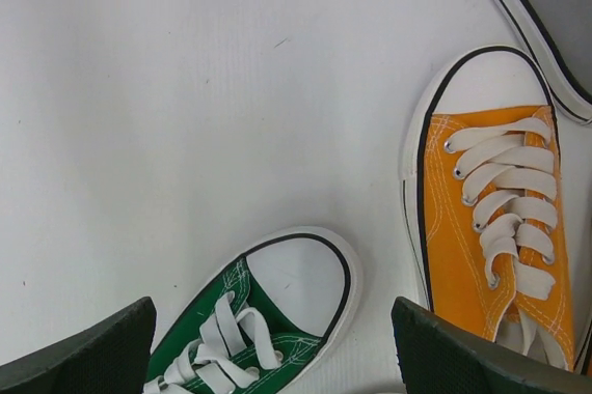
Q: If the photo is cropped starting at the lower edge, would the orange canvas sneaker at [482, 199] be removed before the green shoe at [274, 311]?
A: No.
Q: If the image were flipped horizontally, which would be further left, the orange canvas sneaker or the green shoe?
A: The orange canvas sneaker.
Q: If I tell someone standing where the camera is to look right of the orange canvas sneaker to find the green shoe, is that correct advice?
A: No.
